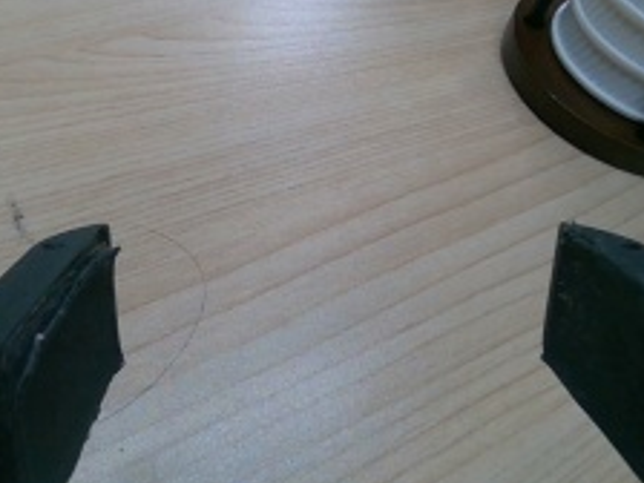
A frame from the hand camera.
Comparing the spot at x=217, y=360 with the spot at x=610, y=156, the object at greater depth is the spot at x=610, y=156.
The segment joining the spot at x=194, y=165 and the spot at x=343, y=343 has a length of 3 inches.
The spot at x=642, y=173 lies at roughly 9 inches from the camera.
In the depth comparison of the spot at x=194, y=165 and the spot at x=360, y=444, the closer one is the spot at x=360, y=444.
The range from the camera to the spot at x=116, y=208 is 7 inches.
